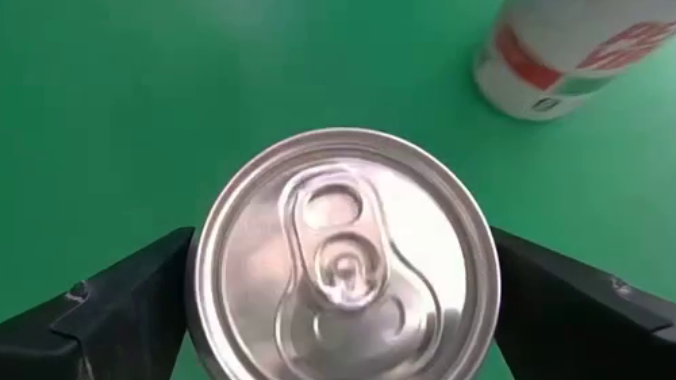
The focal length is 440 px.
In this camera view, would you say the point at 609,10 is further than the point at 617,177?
No

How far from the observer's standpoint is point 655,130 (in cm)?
22.8

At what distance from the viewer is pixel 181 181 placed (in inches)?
8.00

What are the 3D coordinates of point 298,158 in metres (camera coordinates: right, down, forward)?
(-0.009, -0.007, 0.095)

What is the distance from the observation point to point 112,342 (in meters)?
0.065

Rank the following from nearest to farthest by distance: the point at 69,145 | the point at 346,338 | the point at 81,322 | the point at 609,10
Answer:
the point at 81,322, the point at 346,338, the point at 609,10, the point at 69,145

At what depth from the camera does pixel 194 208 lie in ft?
0.657

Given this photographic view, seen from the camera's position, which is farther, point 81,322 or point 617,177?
point 617,177

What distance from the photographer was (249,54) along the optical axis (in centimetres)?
22.3

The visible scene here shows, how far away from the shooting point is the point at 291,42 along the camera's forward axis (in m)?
0.226

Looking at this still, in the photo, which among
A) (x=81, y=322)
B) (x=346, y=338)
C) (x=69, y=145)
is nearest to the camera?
(x=81, y=322)

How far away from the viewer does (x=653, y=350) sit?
0.065 metres

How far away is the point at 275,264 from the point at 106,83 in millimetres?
178

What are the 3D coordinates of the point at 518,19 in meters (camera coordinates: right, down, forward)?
(0.072, -0.068, 0.179)

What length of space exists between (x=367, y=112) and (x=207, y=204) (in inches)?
3.52

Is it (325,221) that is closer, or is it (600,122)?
(325,221)

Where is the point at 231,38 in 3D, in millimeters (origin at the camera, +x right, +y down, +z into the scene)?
(-56, -79, 224)

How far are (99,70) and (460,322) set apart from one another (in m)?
0.212

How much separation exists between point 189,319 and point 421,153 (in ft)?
0.193

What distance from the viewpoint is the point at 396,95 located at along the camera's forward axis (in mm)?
223

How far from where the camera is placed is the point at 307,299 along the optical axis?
8.5 centimetres

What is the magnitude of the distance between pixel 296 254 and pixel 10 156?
7.52 inches
